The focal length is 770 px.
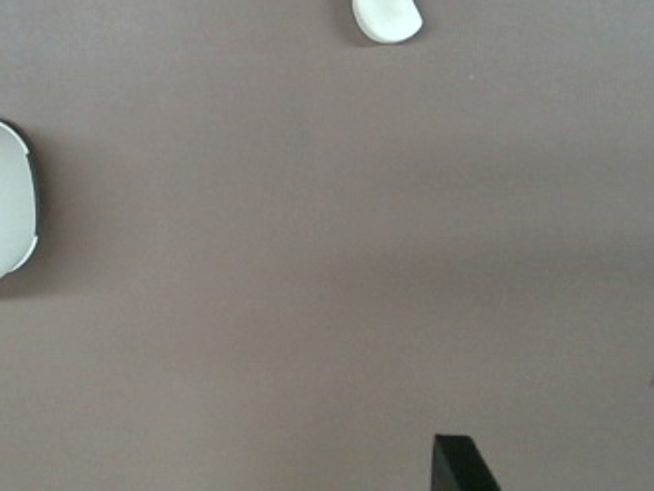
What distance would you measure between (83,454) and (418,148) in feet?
1.33

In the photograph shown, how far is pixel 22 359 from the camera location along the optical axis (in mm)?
664

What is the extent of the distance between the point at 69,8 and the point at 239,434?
400 mm

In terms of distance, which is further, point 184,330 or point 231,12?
point 184,330

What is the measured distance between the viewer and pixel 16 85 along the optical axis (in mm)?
611

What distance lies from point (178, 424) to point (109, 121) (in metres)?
0.28

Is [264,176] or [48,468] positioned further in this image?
[48,468]

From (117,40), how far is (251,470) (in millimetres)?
399

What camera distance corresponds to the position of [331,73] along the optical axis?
633 millimetres

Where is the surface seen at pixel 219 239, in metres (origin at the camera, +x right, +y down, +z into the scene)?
(-0.093, -0.005, 0.656)

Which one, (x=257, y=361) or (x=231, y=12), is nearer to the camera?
(x=231, y=12)

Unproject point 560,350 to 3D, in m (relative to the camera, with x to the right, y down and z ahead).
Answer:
(0.205, 0.091, 0.706)

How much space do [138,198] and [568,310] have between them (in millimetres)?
388

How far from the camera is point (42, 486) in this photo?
0.69 meters

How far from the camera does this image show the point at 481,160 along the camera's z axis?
66.2cm

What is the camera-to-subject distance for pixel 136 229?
0.65 meters

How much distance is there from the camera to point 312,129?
0.64 metres

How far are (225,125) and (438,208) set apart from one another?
19.5 centimetres

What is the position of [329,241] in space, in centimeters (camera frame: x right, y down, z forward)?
(0.1, -0.4, 66.5)

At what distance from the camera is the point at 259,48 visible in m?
0.62

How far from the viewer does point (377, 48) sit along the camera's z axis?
2.075ft
